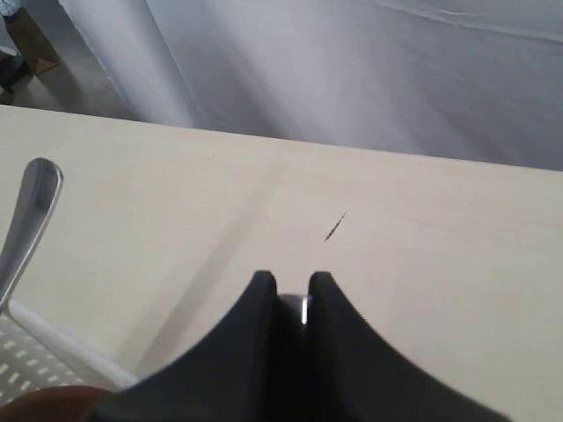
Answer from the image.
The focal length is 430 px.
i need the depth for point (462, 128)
Along the camera's viewing axis, point (462, 128) is 61.7 cm out.

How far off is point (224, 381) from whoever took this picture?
The depth of point (224, 381) is 6.5 cm.

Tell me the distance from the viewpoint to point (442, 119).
In this image, the depth of point (442, 119) is roughly 62.2 cm.

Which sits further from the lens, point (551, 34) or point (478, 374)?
Between point (551, 34) and point (478, 374), the one that lies farther from the camera is point (551, 34).

